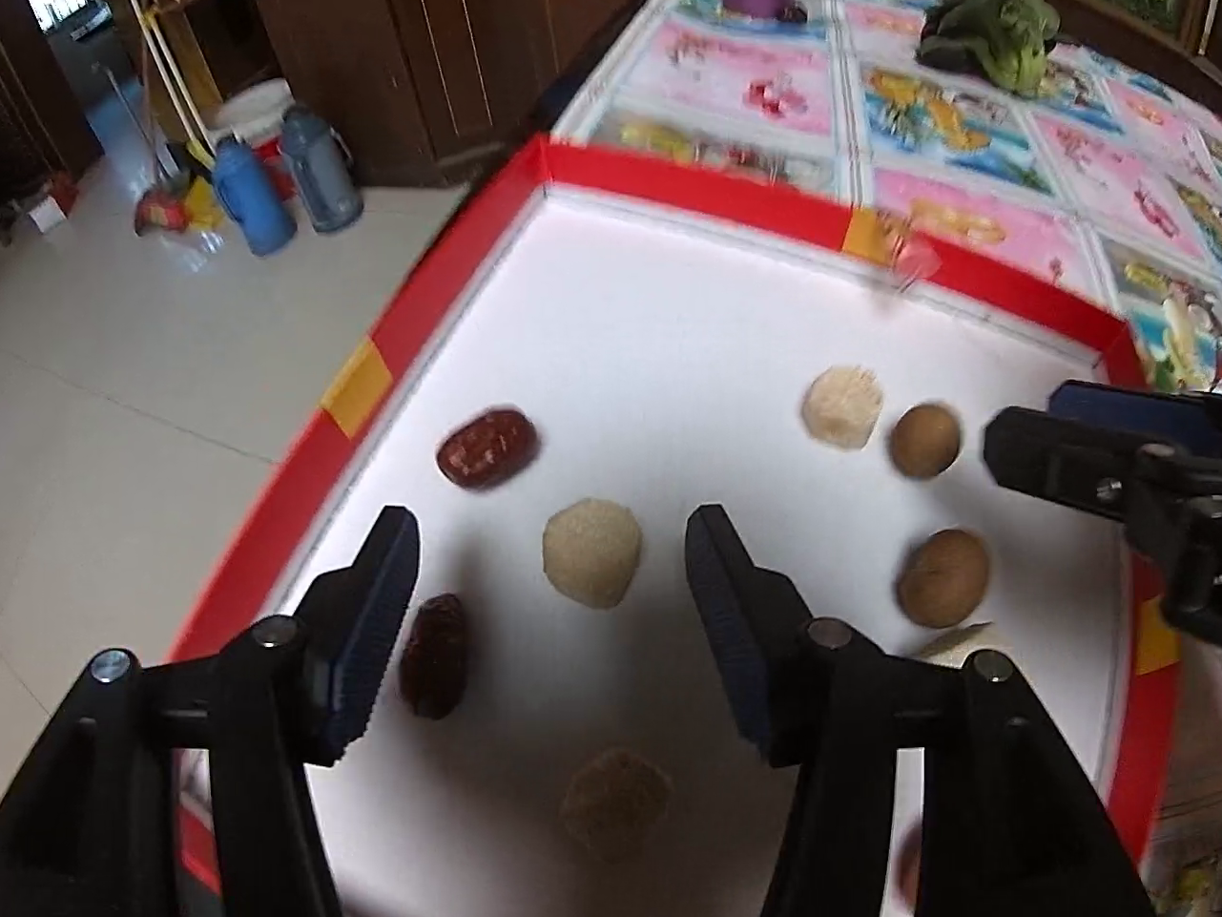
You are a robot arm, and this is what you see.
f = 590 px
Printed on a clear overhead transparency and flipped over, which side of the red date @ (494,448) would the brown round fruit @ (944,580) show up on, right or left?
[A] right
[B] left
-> [B] left
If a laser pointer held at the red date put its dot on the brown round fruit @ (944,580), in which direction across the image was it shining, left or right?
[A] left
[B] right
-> [B] right
